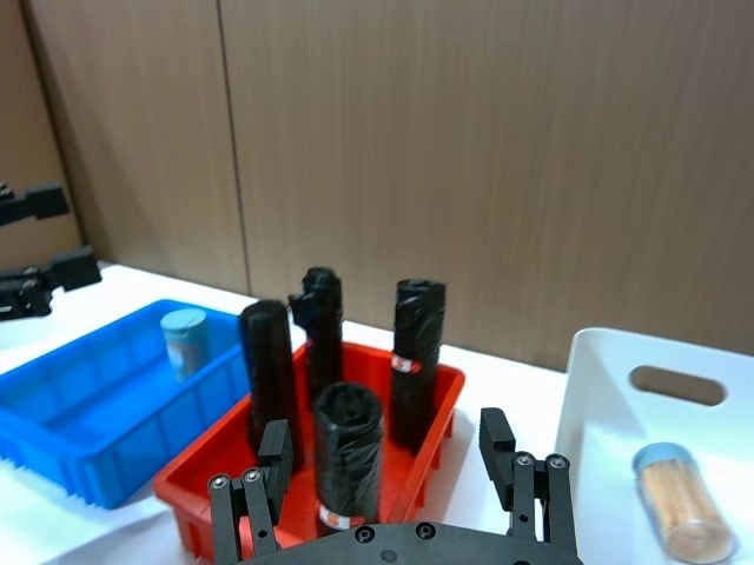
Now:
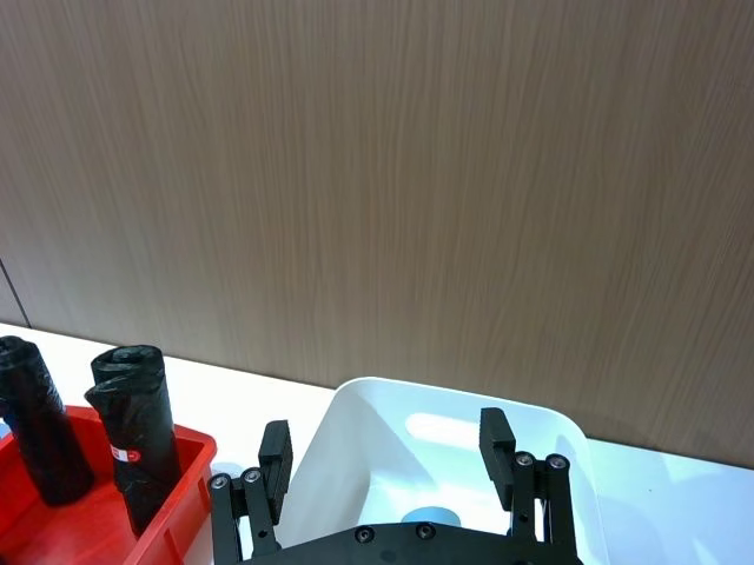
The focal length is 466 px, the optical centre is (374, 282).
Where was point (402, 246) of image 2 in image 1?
[619, 227]
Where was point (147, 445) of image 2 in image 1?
[425, 362]
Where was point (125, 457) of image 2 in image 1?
[408, 367]
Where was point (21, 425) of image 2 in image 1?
[318, 337]
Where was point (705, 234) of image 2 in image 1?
out of view
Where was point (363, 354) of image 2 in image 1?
[561, 330]
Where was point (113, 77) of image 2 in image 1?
[386, 87]
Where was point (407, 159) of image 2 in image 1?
[637, 149]
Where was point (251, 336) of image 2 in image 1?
[454, 310]
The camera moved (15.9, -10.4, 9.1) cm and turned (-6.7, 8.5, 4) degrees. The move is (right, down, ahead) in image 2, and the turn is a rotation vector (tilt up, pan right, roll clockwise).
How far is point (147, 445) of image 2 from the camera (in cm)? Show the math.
Same point in image 1: (425, 362)
Lens distortion: small
With the camera's turn undone = (425, 362) rotated by (6.7, -8.5, -4) degrees = (359, 305)
Shift in x = 359 - 147 = 212 px
Pixels from centre = 359 - 374 = -15 px
Depth = (focal length * move right - pixels from centre * move ahead) / shift = (466 * 15.9 - (-15) * 9.1) / 212 = (7409.4 - (-136.5)) / 212 = 7545.9 / 212 = 35.6 cm
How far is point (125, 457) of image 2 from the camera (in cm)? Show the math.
Same point in image 1: (408, 367)
Lens distortion: small
With the camera's turn undone = (408, 367) rotated by (6.7, -8.5, -4) degrees = (343, 311)
Shift in x = 343 - 125 = 218 px
Pixels from centre = 343 - 374 = -31 px
Depth = (focal length * move right - pixels from centre * move ahead) / shift = (466 * 15.9 - (-31) * 9.1) / 218 = (7409.4 - (-282.1)) / 218 = 7691.5 / 218 = 35.3 cm
